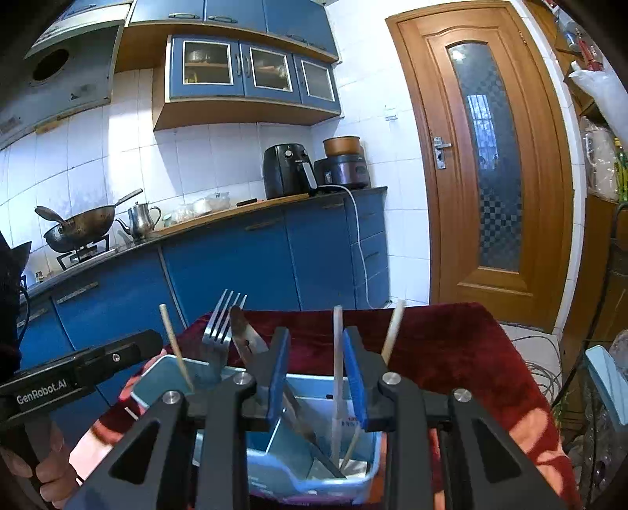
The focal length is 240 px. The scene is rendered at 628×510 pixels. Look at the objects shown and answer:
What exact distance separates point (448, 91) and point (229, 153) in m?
1.258

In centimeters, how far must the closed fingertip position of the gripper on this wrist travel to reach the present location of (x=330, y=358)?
21.0

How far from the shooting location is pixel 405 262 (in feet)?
4.763

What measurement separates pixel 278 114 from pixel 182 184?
671 millimetres

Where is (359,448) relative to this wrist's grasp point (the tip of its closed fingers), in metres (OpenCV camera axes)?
(0.036, 0.108, 0.028)

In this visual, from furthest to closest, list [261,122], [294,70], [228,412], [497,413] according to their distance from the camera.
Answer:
1. [261,122]
2. [294,70]
3. [497,413]
4. [228,412]

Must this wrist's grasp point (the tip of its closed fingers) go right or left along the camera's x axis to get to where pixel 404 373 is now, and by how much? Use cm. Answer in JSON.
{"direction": "right", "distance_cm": 11.0}

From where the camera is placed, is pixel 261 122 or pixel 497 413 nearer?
pixel 497 413

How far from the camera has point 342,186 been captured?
1269 mm

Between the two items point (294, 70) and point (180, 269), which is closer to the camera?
point (180, 269)

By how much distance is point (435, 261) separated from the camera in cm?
129.8

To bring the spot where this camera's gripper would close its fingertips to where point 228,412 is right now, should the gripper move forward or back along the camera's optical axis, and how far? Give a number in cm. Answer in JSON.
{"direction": "back", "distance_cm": 6.8}

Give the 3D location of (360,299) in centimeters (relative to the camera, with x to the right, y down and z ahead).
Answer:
(25.6, 15.0, 133.5)

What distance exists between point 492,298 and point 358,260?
814mm

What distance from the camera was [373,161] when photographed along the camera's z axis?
1353 mm

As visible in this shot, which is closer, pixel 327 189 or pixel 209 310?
pixel 209 310

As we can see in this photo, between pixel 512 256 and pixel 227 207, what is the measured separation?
147.9 centimetres

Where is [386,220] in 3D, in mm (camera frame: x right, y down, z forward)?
(451, -325, 1445)

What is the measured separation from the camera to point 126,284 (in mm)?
513

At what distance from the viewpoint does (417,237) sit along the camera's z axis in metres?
1.339

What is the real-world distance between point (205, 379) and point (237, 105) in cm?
117.8

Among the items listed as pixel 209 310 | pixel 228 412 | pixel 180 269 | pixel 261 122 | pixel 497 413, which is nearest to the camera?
pixel 228 412

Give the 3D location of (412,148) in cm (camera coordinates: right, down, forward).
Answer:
(55.4, -69.9, 115.2)

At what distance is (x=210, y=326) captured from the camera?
0.558ft

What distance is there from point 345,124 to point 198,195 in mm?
1026

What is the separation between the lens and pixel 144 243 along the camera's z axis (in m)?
0.526

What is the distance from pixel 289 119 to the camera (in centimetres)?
131.3
